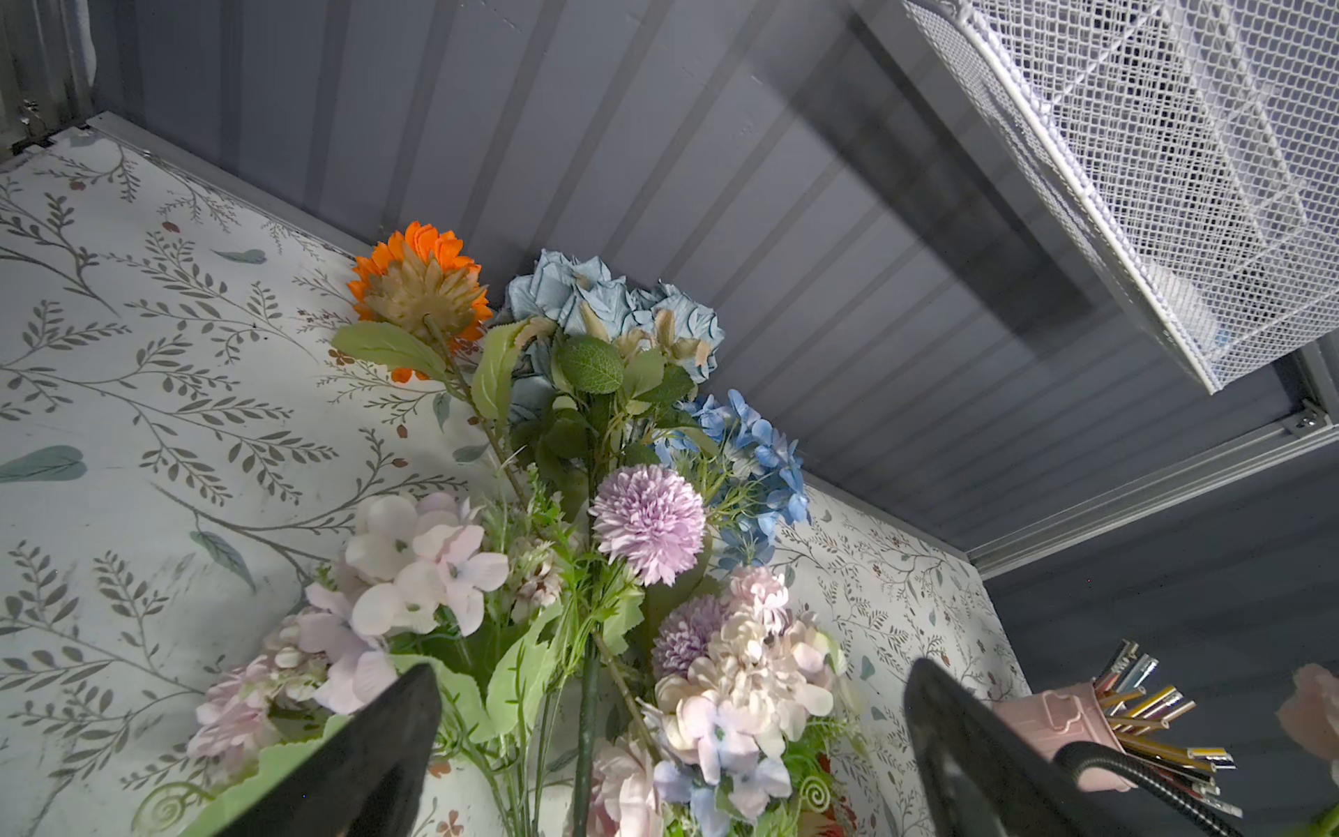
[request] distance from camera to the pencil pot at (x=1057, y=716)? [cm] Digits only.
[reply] 52.1
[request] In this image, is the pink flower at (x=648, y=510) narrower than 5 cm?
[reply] No.
